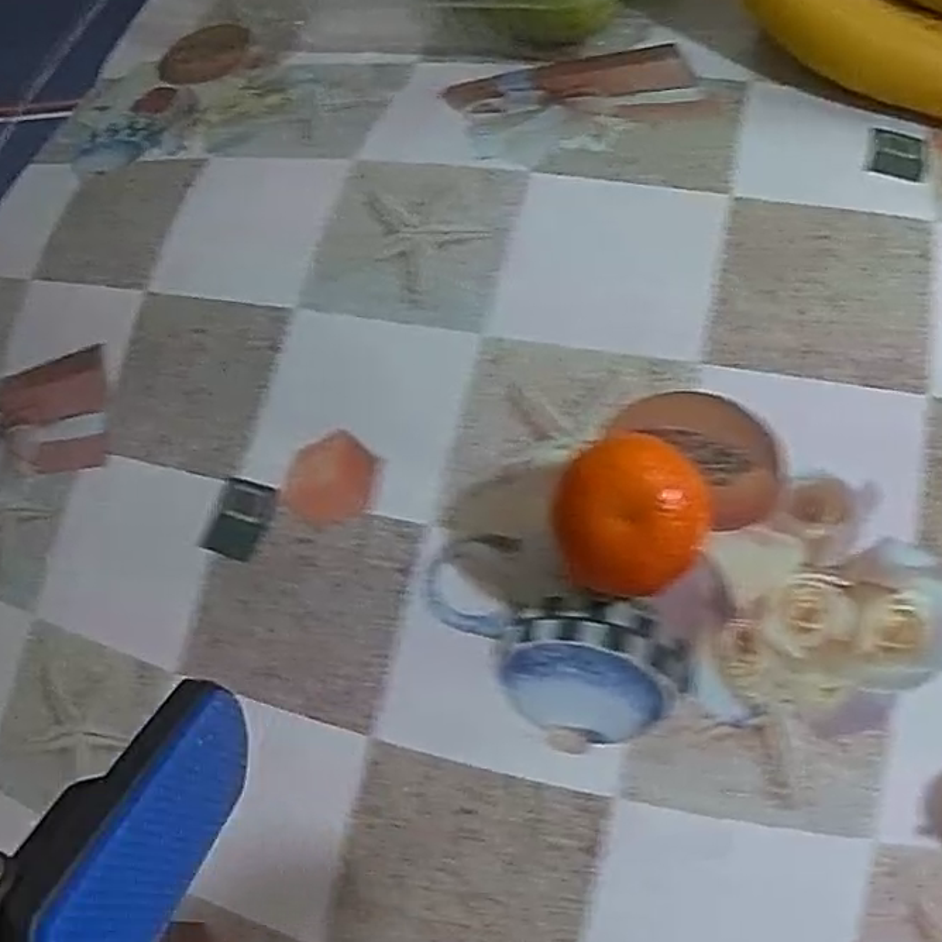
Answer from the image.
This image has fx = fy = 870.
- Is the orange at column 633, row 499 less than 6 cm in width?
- Yes
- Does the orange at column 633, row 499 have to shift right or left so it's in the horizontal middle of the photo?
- Left
